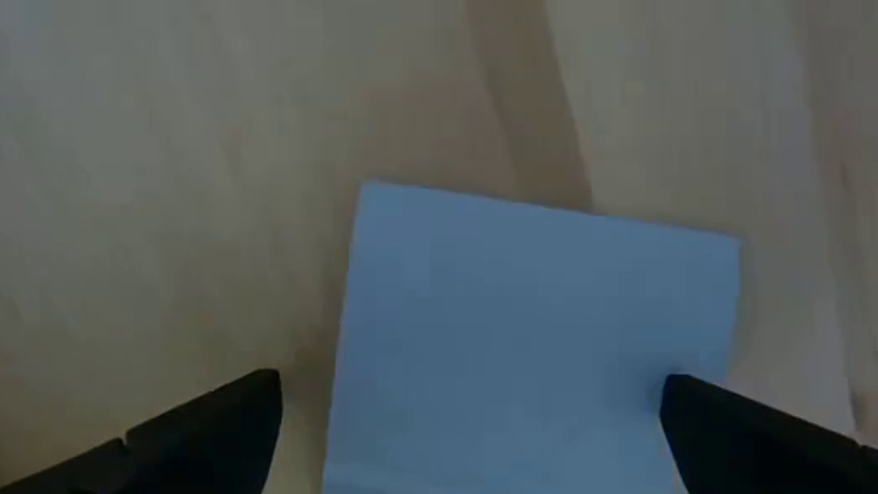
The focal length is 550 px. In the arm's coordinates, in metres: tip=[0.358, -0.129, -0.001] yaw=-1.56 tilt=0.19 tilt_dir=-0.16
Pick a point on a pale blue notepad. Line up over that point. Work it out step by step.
Pale blue notepad: pixel (523, 380)
Spot straight below the gripper: (481, 399)
Error right in the image ≈ 0.008 m
Error up in the image ≈ 0.003 m
Image right, in the arm's axes = (cos(yaw), sin(yaw)) = (cos(-1.56), sin(-1.56)) = (0.011, -1.000)
Image up, in the arm's axes = (-sin(yaw), cos(yaw)) = (1.000, 0.011)
Move = error right × image right + error up × image up = 0.008 × (0.011, -1.000) + 0.003 × (1.000, 0.011) = (0.003, -0.008) m
New position = tip + move = (0.358, -0.129) + (0.003, -0.008) = (0.361, -0.137) m
Length of the move = √(0.003² + (-0.008)²) = 0.009 m
Lined up before moving (within 0.02 m)? 0.009 < 0.02, so yes
